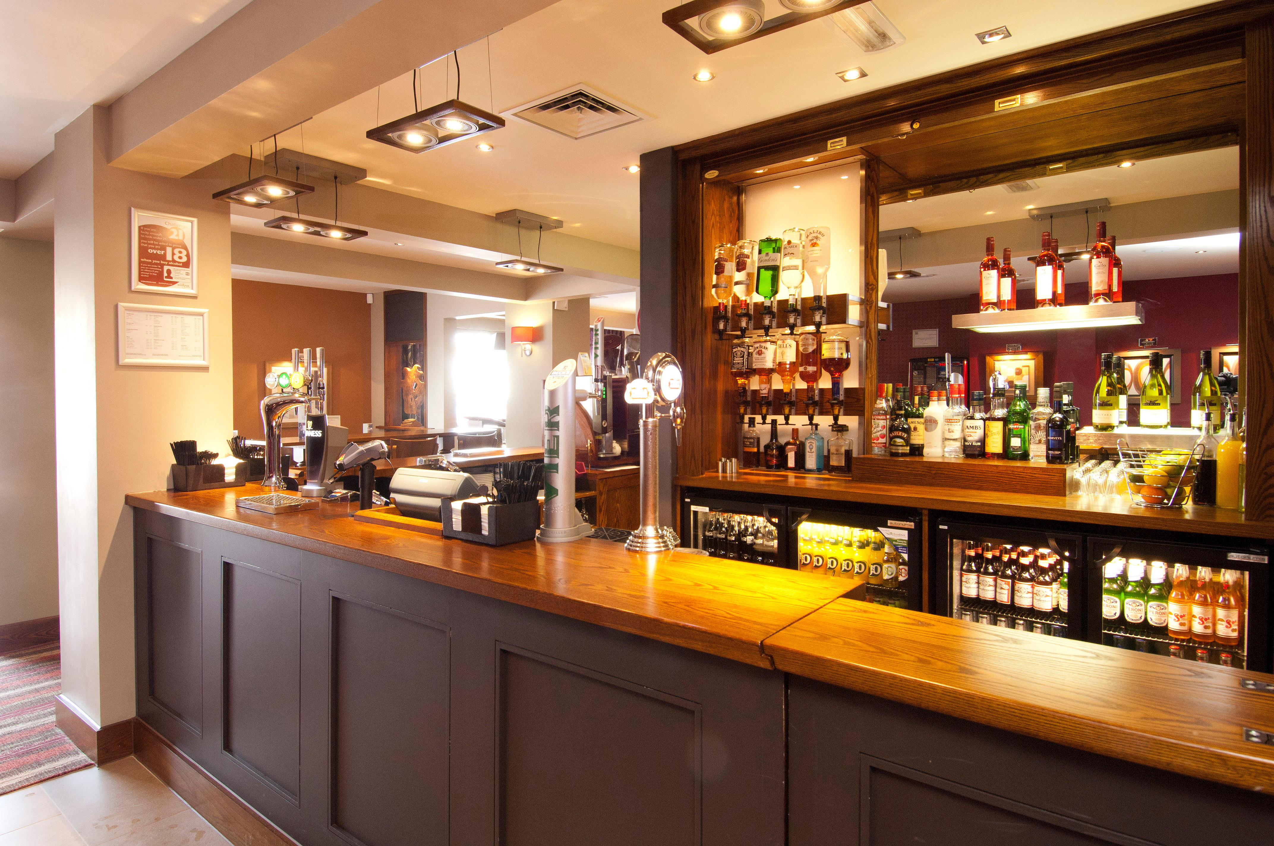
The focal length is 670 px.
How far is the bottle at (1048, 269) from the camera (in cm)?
263.3
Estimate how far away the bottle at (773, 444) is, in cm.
341.0
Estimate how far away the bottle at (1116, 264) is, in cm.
268.0
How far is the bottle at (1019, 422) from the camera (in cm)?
267.3
